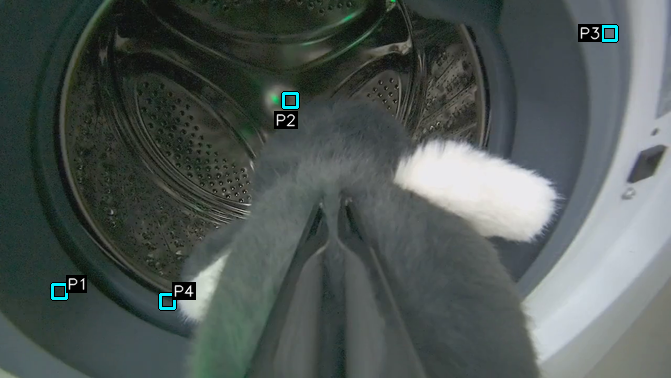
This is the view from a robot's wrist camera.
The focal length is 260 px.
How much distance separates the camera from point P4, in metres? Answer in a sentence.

The camera is 0.209 m from point P4.

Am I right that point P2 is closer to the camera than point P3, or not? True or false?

False.

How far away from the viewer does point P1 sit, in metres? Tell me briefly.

Approximately 0.139 m.

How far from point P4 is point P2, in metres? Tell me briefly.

Roughly 0.332 m.

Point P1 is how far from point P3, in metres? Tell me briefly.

Around 0.292 m, point to point.

